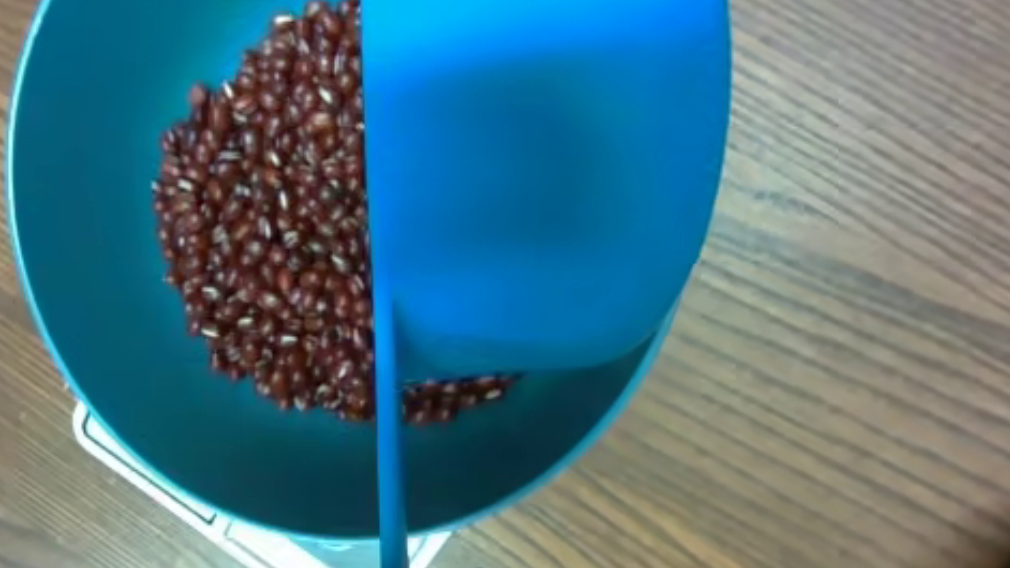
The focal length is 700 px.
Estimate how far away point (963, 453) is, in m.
0.236
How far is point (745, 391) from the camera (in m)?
0.247
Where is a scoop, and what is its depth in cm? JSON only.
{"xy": [547, 93], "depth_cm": 8.3}
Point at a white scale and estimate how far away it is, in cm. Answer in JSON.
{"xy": [309, 566], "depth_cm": 27.4}
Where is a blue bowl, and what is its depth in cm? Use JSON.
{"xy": [123, 46], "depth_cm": 18.7}
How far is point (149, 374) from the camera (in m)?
0.203
